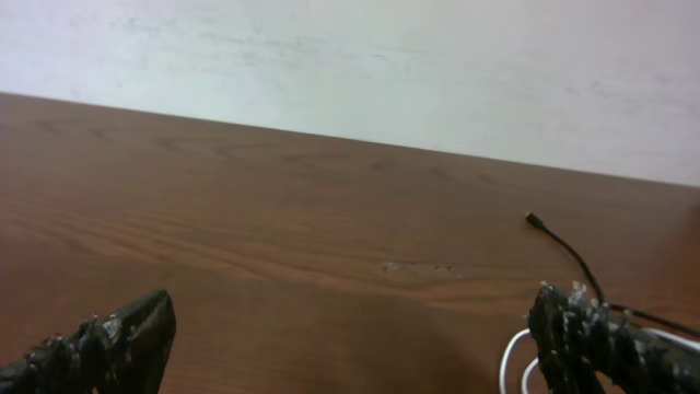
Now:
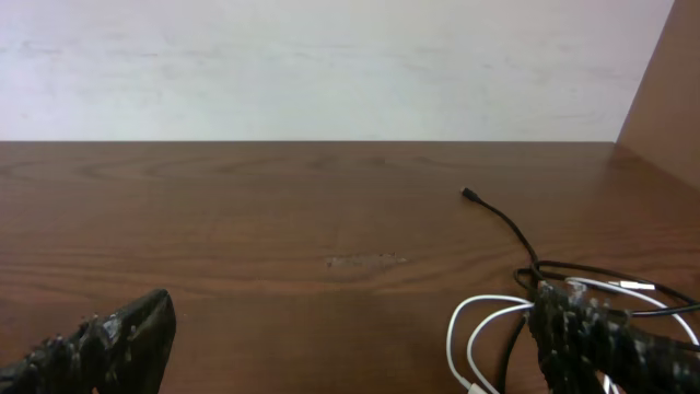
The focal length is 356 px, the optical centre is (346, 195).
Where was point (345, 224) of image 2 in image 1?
[402, 231]
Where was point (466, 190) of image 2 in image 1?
[531, 216]
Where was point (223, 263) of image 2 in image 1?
[281, 249]
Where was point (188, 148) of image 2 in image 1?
[257, 133]
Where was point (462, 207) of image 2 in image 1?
[525, 232]
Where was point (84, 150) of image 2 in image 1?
[164, 123]
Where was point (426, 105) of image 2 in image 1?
[497, 122]
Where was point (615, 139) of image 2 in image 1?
out of view
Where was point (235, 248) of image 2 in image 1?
[294, 237]
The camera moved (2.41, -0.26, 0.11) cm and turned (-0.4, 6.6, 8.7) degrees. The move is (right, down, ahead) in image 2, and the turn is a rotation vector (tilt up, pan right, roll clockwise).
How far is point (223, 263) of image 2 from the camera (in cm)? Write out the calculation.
Same point in image 1: (281, 249)
Lens distortion: small
Corrected for the turn = (281, 249) rotated by (0.4, -6.6, -8.7) degrees = (247, 260)
Parallax in x = 247 - 223 = 24 px
Pixels from centre = 247 - 346 = -99 px
Depth = (focal length · move right - pixels from centre · move ahead) / parallax = (356 · 2.41 - (-99) · 0.11) / 24 = (857.96 - (-10.89)) / 24 = 868.85 / 24 = 36.2 cm
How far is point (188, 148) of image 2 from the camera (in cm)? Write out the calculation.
Same point in image 1: (257, 133)
Lens distortion: small
Corrected for the turn = (257, 133) rotated by (0.4, -6.6, -8.7) degrees = (203, 146)
Parallax in x = 203 - 188 = 15 px
Pixels from centre = 203 - 346 = -143 px
Depth = (focal length · move right - pixels from centre · move ahead) / parallax = (356 · 2.41 - (-143) · 0.11) / 15 = (857.96 - (-15.73)) / 15 = 873.69 / 15 = 58.2 cm
